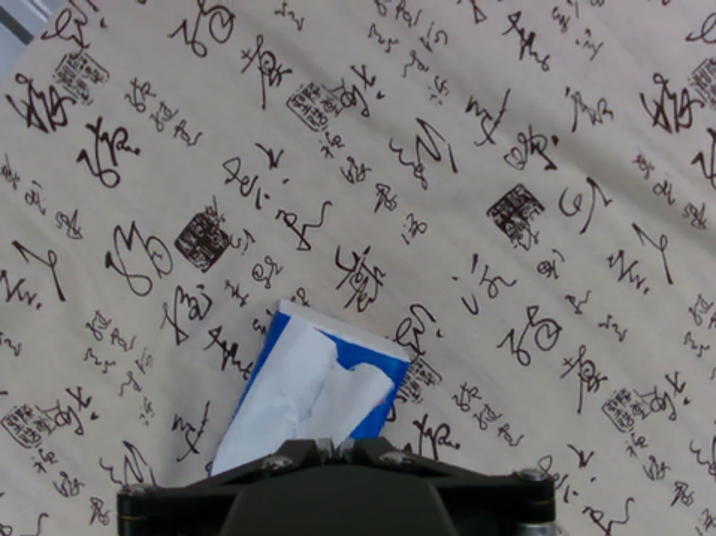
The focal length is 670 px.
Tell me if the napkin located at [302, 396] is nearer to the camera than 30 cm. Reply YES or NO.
NO
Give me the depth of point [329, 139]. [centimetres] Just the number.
46
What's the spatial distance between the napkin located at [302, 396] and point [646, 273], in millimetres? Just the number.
260
